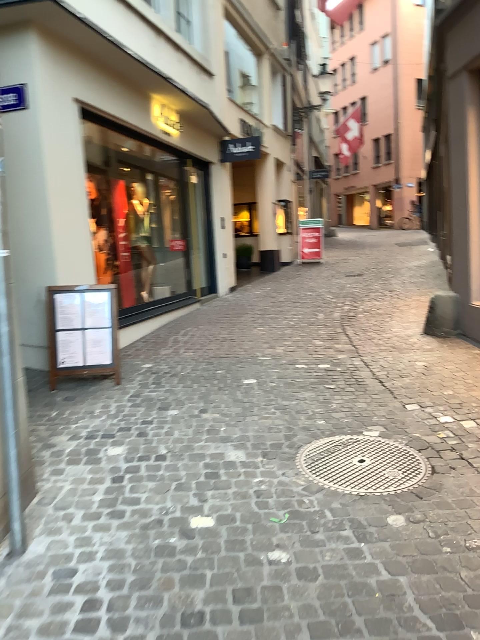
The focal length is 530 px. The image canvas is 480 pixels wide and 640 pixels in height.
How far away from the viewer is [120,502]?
2.60 m

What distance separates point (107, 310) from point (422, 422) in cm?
263

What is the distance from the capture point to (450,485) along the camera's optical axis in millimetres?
2676

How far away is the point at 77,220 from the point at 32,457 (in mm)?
2525

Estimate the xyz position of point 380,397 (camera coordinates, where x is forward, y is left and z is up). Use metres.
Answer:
(4.00, -1.06, -0.63)

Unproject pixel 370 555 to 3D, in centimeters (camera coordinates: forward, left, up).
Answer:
(215, -53, -98)

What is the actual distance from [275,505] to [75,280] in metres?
3.18

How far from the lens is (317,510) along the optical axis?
8.22 feet

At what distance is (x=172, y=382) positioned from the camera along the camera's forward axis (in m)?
4.44

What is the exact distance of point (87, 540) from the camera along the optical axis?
231 centimetres

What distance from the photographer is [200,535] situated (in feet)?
7.64

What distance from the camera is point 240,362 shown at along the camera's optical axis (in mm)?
4945

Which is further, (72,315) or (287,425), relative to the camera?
(72,315)

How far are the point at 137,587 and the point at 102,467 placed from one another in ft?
3.44

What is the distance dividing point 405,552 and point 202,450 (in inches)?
53.4

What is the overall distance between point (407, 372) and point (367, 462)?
176 cm

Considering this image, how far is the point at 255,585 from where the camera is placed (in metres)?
2.00

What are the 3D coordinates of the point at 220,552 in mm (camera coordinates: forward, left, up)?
(2203, 78, -988)

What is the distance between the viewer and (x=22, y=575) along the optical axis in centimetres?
212
